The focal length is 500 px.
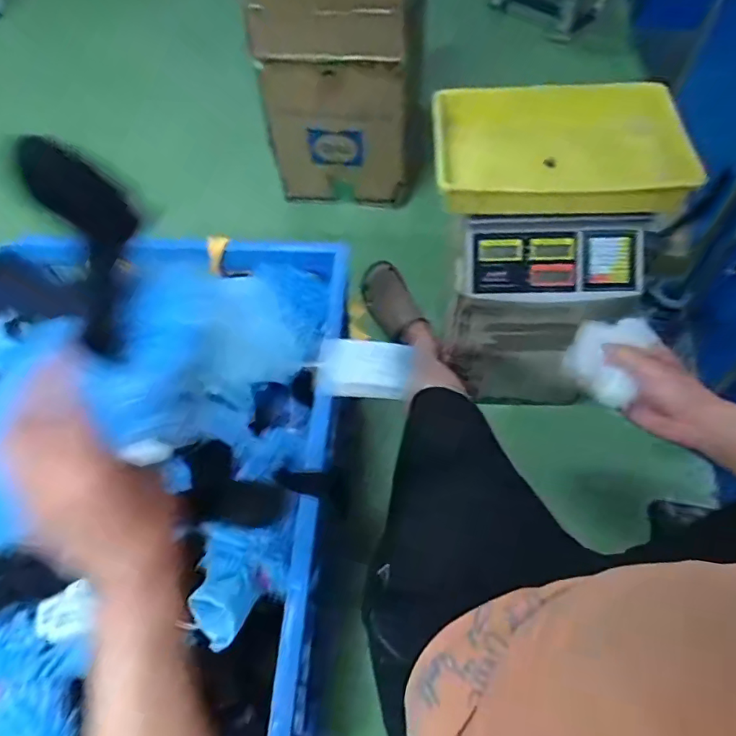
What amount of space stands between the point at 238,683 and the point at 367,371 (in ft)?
1.579

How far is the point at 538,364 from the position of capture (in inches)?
38.85

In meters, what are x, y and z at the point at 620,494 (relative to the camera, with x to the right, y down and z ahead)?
(0.598, 0.300, 1.189)

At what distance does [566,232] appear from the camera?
767mm

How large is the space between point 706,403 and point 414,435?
32.7 centimetres

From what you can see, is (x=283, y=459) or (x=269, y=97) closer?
(x=283, y=459)

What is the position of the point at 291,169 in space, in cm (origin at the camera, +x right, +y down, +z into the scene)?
(-21.8, -56.5, 142.3)

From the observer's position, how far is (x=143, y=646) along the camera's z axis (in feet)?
0.996

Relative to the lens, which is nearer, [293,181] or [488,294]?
[488,294]

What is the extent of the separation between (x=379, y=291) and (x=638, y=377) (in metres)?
0.675

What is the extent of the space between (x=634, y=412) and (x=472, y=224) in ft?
1.247

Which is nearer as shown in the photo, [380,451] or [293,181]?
[380,451]

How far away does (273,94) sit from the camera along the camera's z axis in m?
1.269

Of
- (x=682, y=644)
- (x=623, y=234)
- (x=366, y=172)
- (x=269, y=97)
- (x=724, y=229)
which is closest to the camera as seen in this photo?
(x=682, y=644)

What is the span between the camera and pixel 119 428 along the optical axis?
0.965 ft

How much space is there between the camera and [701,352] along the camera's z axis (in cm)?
112.7

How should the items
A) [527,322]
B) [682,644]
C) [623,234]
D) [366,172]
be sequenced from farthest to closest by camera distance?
[366,172] > [527,322] > [623,234] > [682,644]

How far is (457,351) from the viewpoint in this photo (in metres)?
0.978

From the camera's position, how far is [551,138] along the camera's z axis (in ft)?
2.653

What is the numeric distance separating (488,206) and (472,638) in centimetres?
56.3

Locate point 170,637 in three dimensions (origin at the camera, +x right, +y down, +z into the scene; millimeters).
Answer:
(-123, 168, 313)

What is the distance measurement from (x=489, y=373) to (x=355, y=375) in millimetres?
682

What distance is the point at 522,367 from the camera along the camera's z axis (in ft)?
3.283
